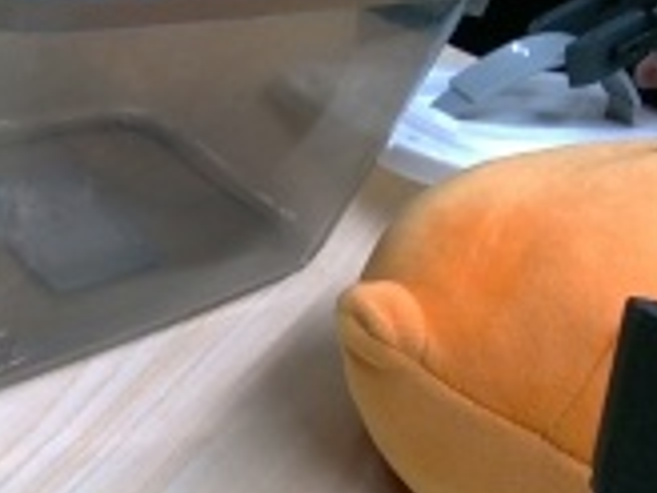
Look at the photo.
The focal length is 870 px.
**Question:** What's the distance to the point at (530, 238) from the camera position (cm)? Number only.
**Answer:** 22.6

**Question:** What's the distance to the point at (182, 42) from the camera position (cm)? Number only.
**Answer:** 20.3

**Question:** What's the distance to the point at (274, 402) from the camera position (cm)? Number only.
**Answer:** 27.8

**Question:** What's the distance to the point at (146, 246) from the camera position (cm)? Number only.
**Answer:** 24.8

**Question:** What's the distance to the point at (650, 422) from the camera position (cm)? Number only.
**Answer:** 9.5

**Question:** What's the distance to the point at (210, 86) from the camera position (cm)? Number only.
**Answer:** 22.2

